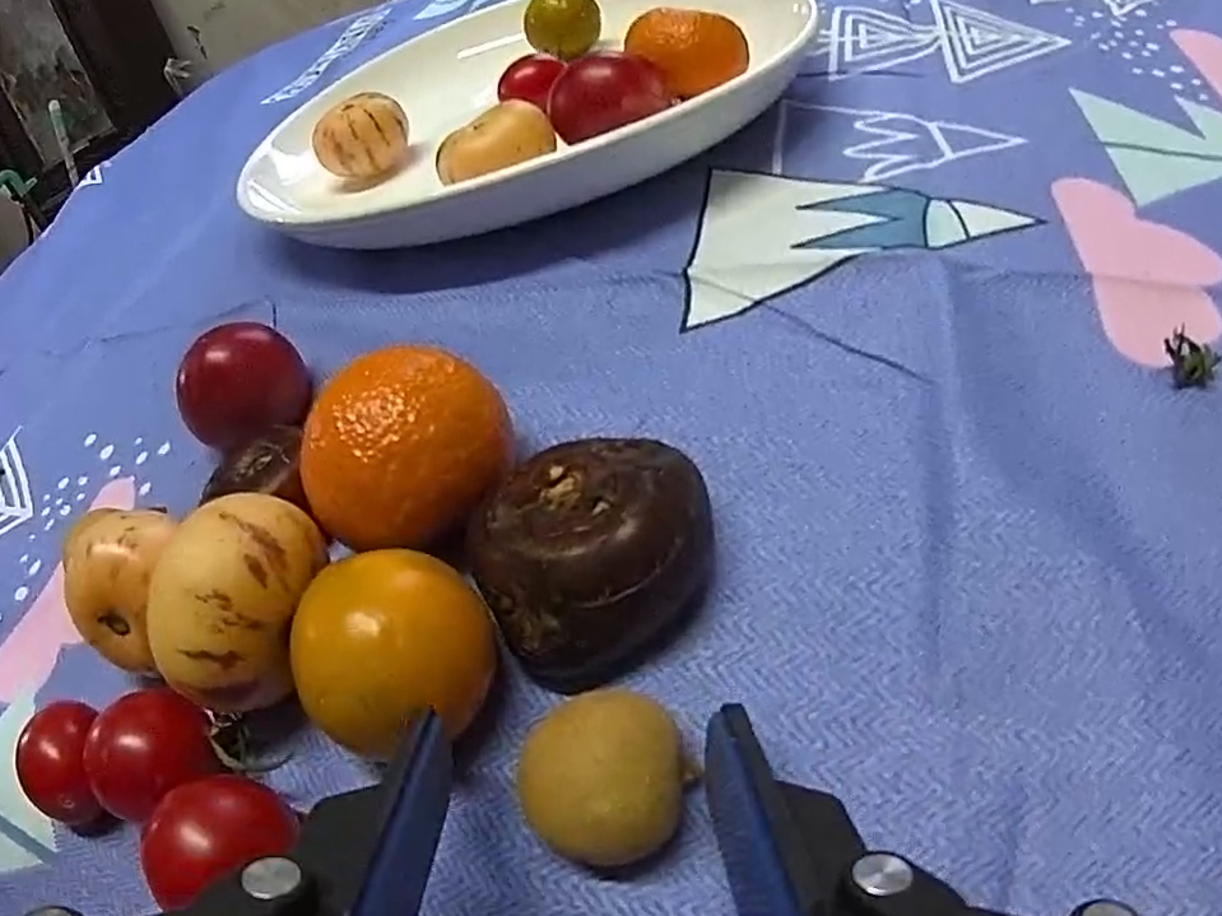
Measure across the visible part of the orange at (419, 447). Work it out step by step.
Physical span ≈ 4.4 cm
Edge pixels: (301, 447), (510, 447)
Apparent span = 510 - 301 = 209 px
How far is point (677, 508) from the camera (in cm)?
13.7
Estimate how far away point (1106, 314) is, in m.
0.16
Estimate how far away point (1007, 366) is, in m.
0.16
